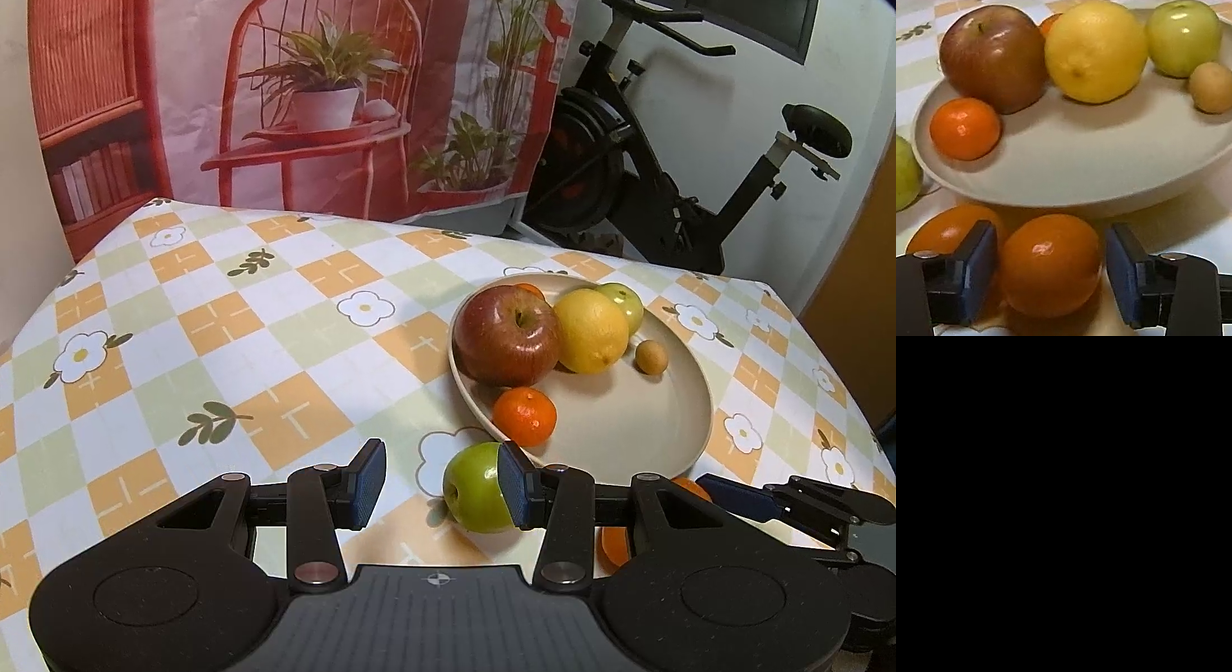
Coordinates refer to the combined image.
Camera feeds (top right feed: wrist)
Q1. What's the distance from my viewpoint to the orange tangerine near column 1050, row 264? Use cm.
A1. 13.9 centimetres

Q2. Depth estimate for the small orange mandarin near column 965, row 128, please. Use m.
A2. 0.244 metres

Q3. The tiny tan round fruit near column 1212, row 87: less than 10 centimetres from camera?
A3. Nope

